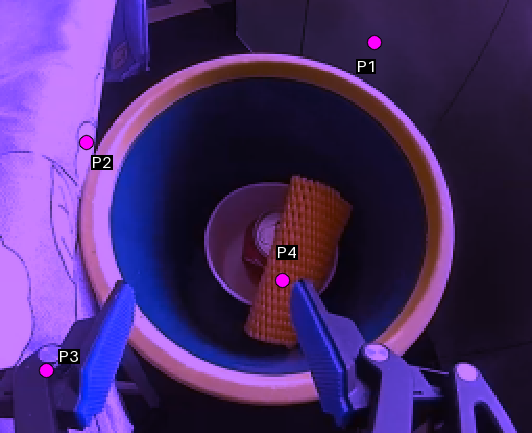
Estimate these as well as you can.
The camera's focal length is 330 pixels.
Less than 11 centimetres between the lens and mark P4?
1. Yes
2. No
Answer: 2.
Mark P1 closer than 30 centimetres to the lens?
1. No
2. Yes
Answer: 1.
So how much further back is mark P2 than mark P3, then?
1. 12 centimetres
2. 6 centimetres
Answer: 1.
